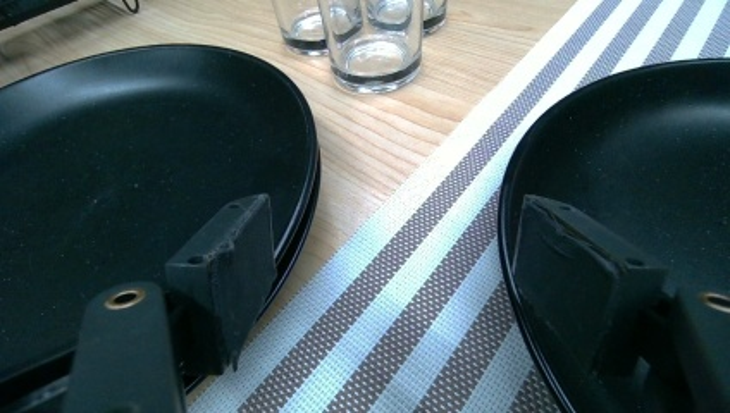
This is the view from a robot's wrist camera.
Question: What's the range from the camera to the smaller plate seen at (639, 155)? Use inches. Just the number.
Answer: 6.3

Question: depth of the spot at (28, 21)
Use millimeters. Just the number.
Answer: 353

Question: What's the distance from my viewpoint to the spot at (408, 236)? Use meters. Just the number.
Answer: 0.159

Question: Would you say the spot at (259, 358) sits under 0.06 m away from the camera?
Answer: No

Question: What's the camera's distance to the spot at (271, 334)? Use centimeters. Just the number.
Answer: 13.9

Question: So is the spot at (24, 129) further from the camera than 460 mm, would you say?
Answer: No

